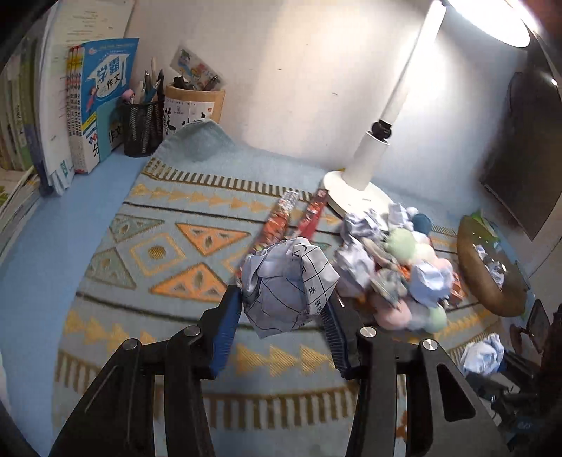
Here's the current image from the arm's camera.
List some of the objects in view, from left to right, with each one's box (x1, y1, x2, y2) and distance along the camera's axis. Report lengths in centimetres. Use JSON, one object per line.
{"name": "patterned tablecloth", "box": [52, 153, 497, 457], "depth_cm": 19.4}
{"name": "black mesh pen holder", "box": [120, 101, 164, 157], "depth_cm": 26.2}
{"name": "pastel plush toy", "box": [368, 293, 412, 330], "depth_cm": 17.3}
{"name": "pastel plush toy", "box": [383, 228, 416, 265], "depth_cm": 23.7}
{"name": "pastel plush toy", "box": [405, 297, 430, 331], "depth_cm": 18.1}
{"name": "pastel plush toy", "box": [411, 213, 432, 236], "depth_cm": 26.2}
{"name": "pastel plush toy", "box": [411, 243, 437, 264], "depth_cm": 23.1}
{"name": "pastel plush toy", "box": [424, 305, 447, 333], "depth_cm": 18.1}

